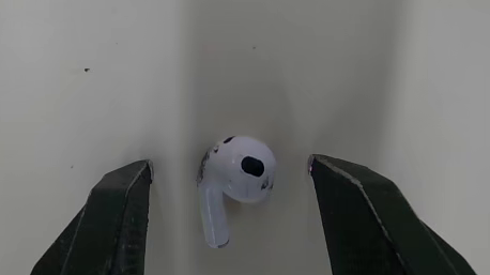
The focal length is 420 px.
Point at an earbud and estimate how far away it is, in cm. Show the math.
Pixel: (238, 168)
Endpoints: (201, 216), (262, 143)
Size in the image = √((262 − 201)² + (216 − 143)²) = 95 px
Actual size ≈ 2.3 cm
Depth = focal length × actual size ÷ size in the image = 420 × 2.3 ÷ 95 = 10.2 cm
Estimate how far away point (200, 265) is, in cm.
10.9
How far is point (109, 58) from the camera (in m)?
0.10
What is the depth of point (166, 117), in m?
0.10
